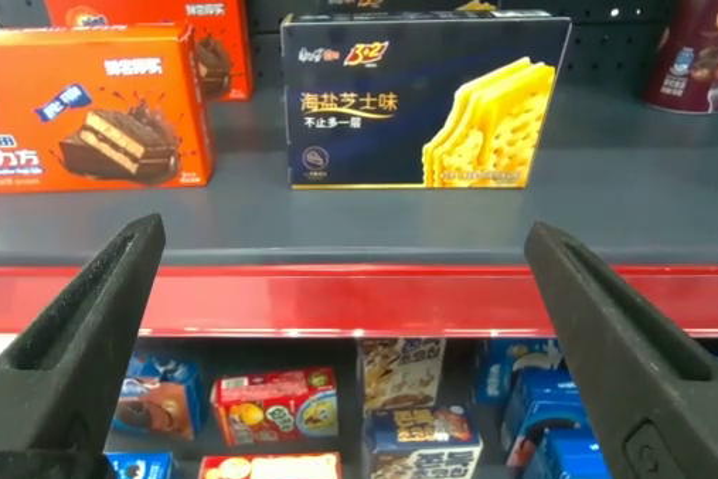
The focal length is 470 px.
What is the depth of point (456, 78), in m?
0.269
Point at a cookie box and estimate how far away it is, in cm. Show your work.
Position in the image: (275, 406)
Opposite edges: (215, 413), (336, 400)
Span in pixels = sqrt((336 - 215)^2 + (413 - 400)^2) = 122 px
Physical span: about 15.2 cm
Distance = focal length * physical span / span in pixels = 470 * 15.2 / 122 = 58.6 cm
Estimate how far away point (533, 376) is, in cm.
53.7
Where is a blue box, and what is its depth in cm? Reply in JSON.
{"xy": [162, 408], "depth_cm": 59.5}
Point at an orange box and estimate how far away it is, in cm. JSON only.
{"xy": [61, 106], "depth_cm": 28.4}
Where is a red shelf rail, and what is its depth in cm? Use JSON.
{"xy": [351, 299], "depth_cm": 25.8}
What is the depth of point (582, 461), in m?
0.453
